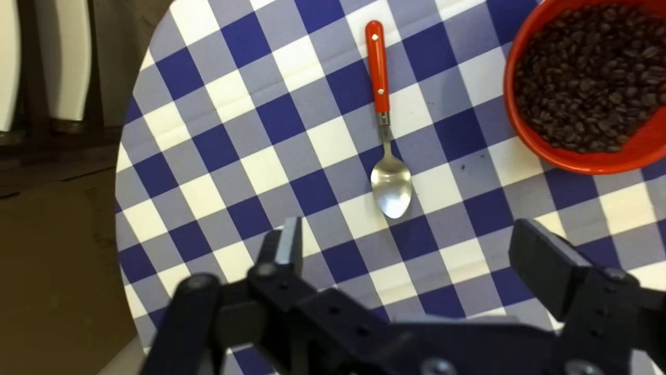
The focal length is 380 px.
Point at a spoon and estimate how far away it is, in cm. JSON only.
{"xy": [389, 176], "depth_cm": 39.5}
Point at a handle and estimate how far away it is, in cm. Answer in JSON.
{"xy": [373, 29], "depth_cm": 36.2}
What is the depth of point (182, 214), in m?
0.448
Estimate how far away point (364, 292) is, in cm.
43.8
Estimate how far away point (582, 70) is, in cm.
31.4
